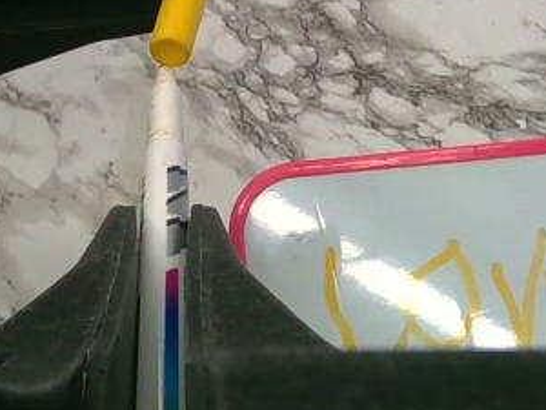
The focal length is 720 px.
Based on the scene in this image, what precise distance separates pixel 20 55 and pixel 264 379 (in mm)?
177

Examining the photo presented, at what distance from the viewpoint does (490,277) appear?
26.1cm

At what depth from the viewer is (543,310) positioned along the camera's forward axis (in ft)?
0.851

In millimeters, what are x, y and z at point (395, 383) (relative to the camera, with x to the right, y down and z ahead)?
(6, 8, 36)

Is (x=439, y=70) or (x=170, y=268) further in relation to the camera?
(x=439, y=70)

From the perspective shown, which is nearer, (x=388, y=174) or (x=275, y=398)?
(x=275, y=398)

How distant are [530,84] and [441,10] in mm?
93

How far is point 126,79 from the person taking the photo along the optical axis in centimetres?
54.1

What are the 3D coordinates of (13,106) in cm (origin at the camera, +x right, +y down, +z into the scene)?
(-20.3, -7.6, 54.0)

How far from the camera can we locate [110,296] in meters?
0.098

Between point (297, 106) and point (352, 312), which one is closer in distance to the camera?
point (352, 312)

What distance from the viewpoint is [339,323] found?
0.859 ft

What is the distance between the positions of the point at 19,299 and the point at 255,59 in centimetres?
24.4

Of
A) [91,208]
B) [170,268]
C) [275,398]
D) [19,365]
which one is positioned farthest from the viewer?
[91,208]

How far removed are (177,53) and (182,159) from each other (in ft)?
0.124

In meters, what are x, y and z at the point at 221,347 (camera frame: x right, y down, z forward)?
(-0.006, 0.016, 0.081)

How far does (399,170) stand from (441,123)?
238 mm

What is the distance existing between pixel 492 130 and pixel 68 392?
453 mm

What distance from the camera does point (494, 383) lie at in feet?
0.118

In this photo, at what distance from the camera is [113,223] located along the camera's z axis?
13.3 cm

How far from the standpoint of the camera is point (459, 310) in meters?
0.261

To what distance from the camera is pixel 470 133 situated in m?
0.481

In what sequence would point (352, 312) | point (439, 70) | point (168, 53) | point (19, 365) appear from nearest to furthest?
point (19, 365), point (168, 53), point (352, 312), point (439, 70)
